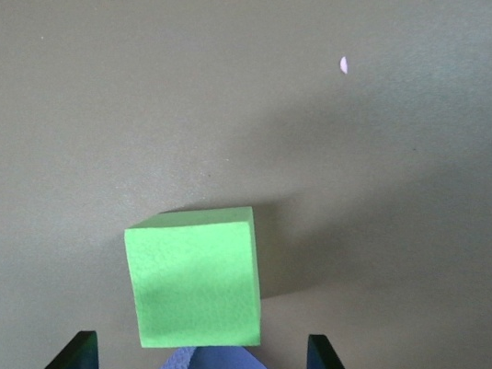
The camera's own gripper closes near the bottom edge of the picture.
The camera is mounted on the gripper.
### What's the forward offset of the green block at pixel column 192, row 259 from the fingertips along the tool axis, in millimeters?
6mm.

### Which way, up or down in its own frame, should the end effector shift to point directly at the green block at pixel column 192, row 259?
Up.

